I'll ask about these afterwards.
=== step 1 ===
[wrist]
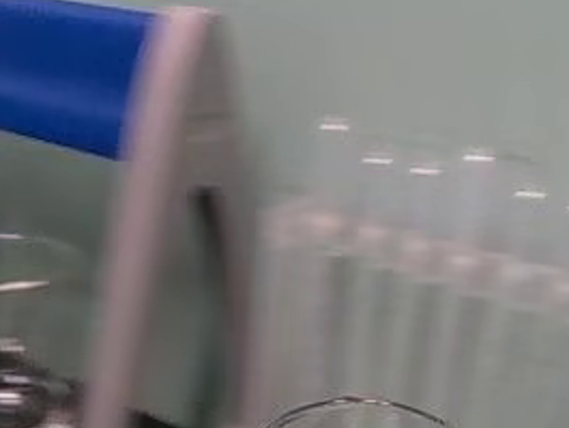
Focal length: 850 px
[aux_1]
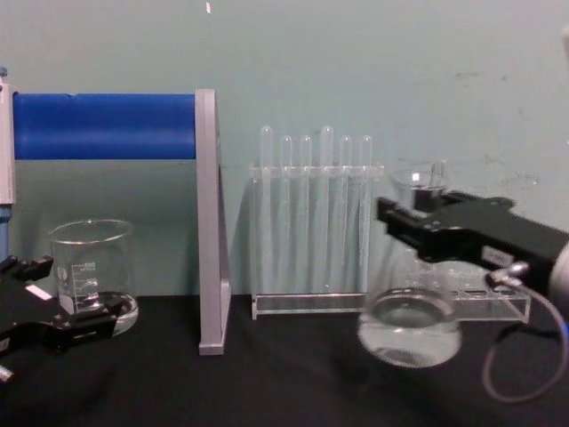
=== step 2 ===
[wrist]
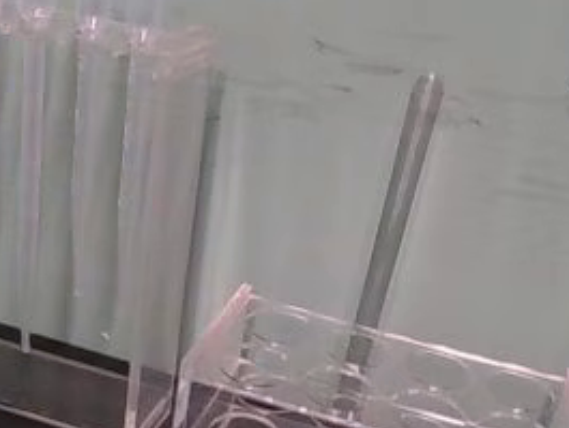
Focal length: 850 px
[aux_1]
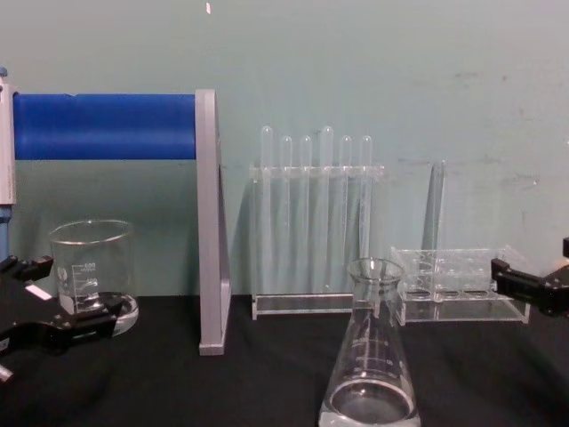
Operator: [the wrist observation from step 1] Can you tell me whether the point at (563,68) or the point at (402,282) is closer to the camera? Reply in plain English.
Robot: The point at (563,68).
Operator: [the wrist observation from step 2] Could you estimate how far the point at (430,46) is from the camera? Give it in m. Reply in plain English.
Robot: The camera is 0.353 meters from the point at (430,46).
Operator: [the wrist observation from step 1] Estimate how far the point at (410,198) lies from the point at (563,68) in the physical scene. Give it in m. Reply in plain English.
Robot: 0.091 meters
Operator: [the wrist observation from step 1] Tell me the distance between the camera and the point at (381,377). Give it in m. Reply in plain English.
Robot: Estimated at 0.457 meters.
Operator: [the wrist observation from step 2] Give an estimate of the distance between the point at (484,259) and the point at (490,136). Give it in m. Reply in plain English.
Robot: Close to 0.056 meters.
